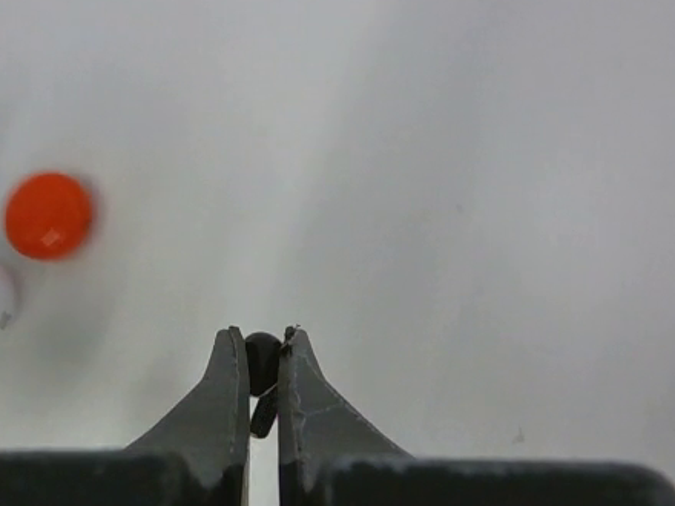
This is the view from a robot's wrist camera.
how far away is pixel (622, 394) from the camera in this shot
Answer in inches.

10.5 inches

camera to pixel (482, 198) distance pls
Answer in inches.

11.7 inches

Estimate depth: pixel (299, 290). Answer in inches.

11.7 inches

Based on this photo, what's the distance between pixel (482, 198) and pixel (645, 11) (inches)?

4.9 inches

What's the range from the camera to pixel (645, 11) (inches)?

12.3 inches

is pixel (536, 60) closer than 29 inches to the camera
Yes or no?

yes

Find the depth of pixel (402, 51). Answer in inches.

12.7 inches

